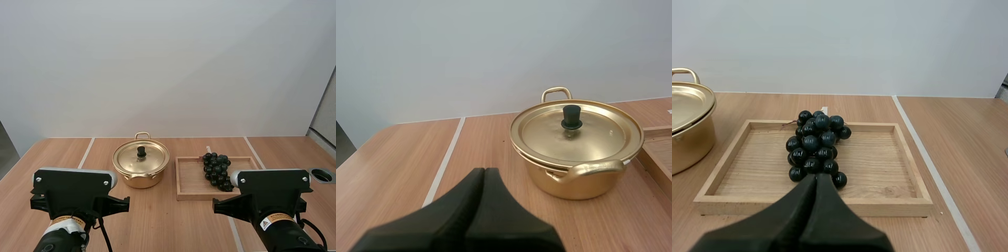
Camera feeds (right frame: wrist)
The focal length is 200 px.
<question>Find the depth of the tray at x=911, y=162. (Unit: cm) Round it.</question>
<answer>It's about 28 cm away.</answer>
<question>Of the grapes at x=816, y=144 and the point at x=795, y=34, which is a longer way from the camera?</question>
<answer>The point at x=795, y=34 lies farther out.</answer>
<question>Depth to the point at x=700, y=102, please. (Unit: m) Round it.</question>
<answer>Around 0.30 m.</answer>
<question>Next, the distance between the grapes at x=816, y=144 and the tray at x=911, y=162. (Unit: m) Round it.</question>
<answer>~0.13 m</answer>
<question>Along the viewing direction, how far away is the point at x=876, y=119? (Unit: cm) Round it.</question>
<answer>It's about 41 cm away.</answer>
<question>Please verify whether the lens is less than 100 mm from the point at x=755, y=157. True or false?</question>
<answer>false</answer>
